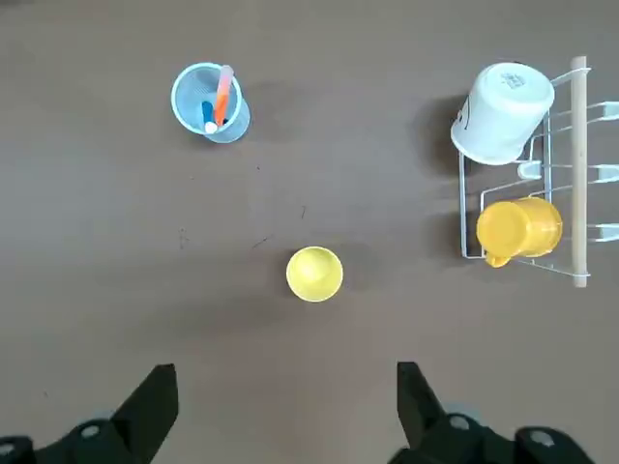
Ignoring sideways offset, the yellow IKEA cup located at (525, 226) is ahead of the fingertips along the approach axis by 10.6 inches.
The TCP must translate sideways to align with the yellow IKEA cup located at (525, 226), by 9.8 inches to the right.
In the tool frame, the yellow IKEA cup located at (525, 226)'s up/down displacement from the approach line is 1.3 inches up.
